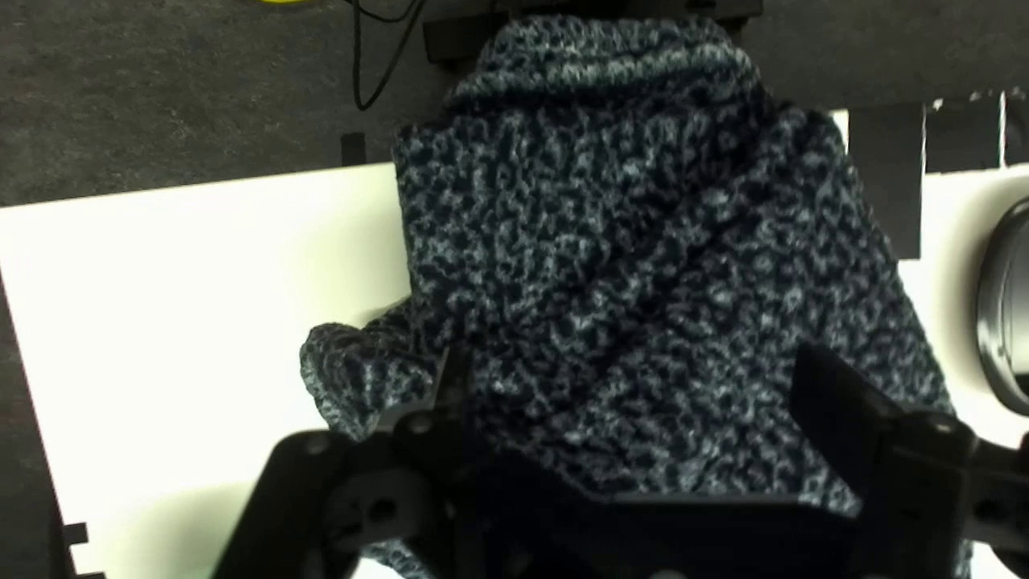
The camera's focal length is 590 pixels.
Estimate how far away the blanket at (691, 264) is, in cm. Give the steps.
Actual size ≈ 26.8 cm
Edges: (400, 200), (915, 314)
Size in pixels = √((915 − 400)² + (314 − 200)²) = 527 px
Depth = focal length × actual size ÷ size in pixels = 590 × 26.8 ÷ 527 = 30.0 cm
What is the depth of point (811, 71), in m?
1.135
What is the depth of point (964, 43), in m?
1.121
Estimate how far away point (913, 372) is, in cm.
29.4
